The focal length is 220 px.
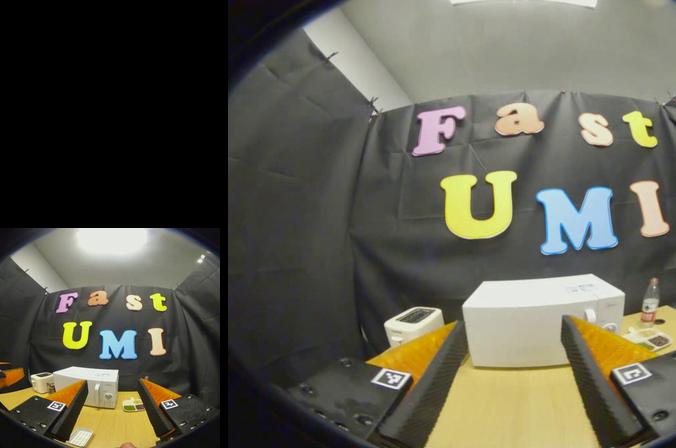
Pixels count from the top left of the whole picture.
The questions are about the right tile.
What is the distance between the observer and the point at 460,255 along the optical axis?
0.94 meters

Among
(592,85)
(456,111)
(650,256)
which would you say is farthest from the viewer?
(592,85)

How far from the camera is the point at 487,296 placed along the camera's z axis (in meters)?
0.60

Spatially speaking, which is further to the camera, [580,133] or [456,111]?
[456,111]

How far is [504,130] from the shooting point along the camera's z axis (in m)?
1.01

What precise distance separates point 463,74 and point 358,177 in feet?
6.91

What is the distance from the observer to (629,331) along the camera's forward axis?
1.647 ft

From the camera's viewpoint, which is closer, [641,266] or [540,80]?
[641,266]

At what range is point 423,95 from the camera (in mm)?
2585

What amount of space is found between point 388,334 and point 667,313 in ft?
3.60

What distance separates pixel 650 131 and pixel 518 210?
3.343 feet

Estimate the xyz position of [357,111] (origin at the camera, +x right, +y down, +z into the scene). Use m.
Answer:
(-0.679, -0.801, 1.146)

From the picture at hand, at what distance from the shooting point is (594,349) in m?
0.07

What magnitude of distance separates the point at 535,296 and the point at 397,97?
9.771 ft

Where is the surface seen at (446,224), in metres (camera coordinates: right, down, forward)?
(-0.022, 0.003, 0.970)

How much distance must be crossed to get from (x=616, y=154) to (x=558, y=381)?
3.755 feet

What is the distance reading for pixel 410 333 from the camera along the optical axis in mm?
571

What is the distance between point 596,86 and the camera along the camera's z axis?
1.64 meters

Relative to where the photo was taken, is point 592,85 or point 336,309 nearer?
point 336,309

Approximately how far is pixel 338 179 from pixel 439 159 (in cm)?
56.2

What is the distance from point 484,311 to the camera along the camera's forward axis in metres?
0.51

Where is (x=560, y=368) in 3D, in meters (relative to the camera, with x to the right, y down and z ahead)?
(0.279, 0.489, 0.445)

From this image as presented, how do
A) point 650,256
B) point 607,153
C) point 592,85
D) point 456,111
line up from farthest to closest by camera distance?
point 592,85
point 456,111
point 607,153
point 650,256
